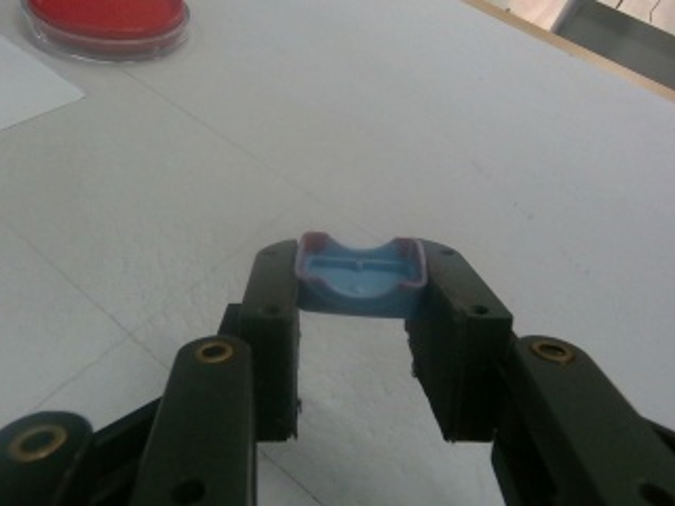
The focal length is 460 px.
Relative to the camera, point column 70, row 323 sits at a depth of 0.132 m.
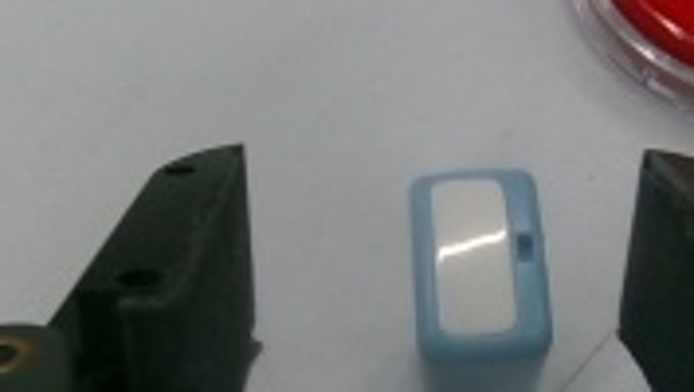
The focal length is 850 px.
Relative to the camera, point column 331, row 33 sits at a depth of 0.181 m.
